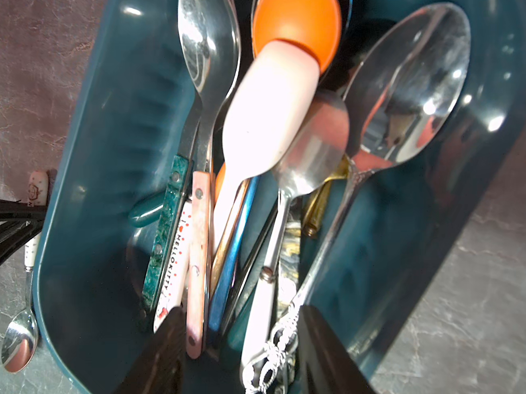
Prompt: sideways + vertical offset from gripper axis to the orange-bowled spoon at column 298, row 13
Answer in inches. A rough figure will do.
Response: Shift 1 in right and 4 in up.

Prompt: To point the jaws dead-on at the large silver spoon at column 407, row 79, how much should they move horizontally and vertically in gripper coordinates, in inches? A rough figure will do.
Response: It's 3 in right and 3 in up.

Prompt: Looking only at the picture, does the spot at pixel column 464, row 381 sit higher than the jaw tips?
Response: No.

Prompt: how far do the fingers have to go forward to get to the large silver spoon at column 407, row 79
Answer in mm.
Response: 53 mm in the pointing direction.

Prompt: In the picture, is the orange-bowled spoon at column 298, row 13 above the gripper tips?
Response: Yes.

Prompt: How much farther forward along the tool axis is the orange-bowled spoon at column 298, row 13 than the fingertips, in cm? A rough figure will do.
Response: The orange-bowled spoon at column 298, row 13 is 7 cm ahead.

